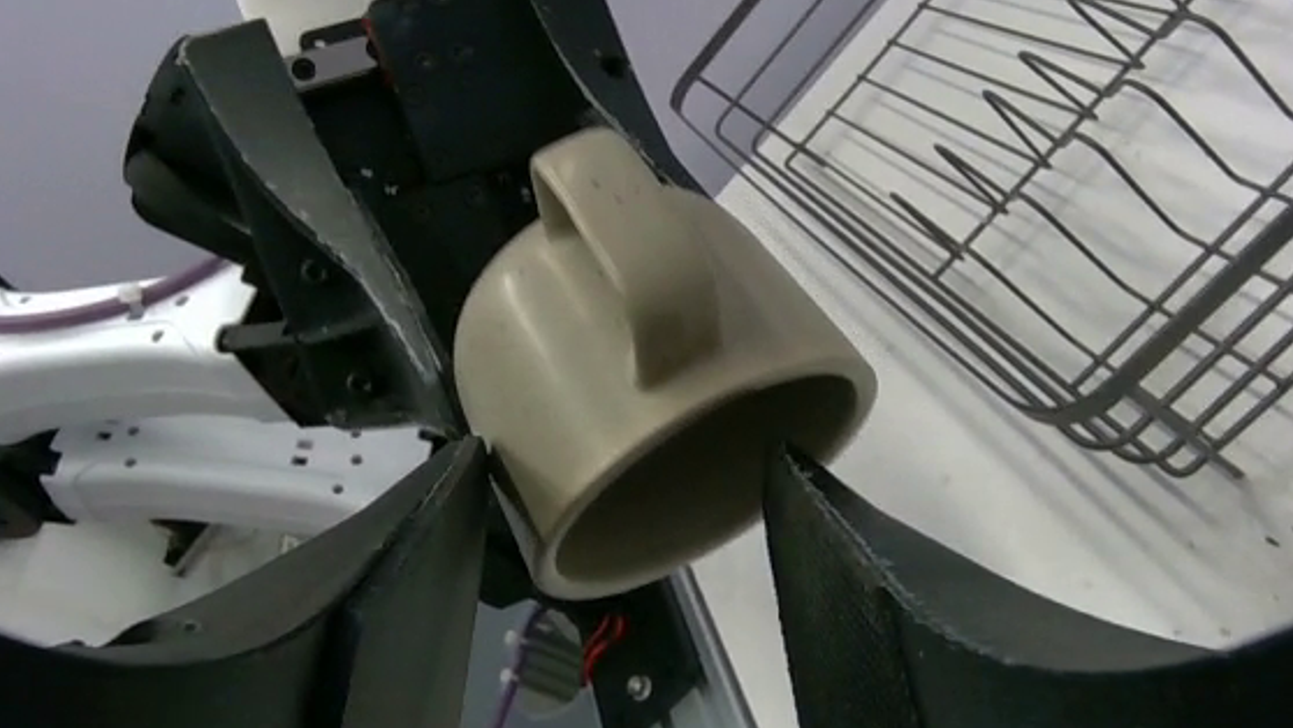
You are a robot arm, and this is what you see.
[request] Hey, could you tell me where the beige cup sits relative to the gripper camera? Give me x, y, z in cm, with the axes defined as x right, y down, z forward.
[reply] [0.2, 0.3, 13.5]
